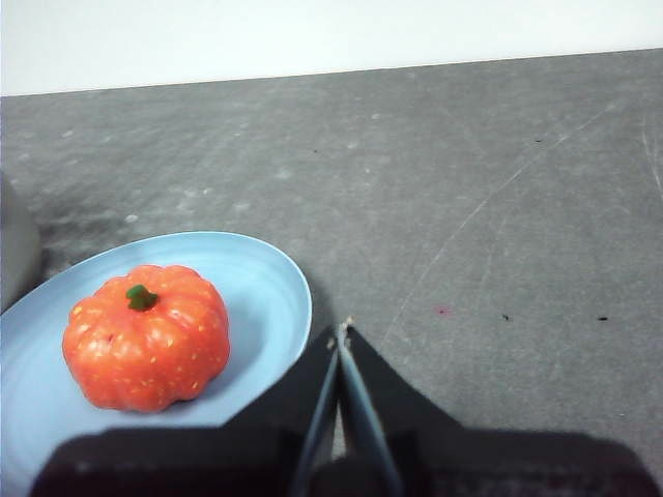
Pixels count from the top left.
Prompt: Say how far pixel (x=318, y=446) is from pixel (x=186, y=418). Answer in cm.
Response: 18.1

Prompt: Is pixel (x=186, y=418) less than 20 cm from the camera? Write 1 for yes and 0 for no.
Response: 0

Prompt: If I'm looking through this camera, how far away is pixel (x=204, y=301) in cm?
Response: 24.4

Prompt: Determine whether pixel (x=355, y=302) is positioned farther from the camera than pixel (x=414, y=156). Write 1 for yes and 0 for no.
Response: 0

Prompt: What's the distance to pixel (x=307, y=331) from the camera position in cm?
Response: 26.0

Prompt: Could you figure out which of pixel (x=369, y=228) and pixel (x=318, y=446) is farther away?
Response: pixel (x=369, y=228)

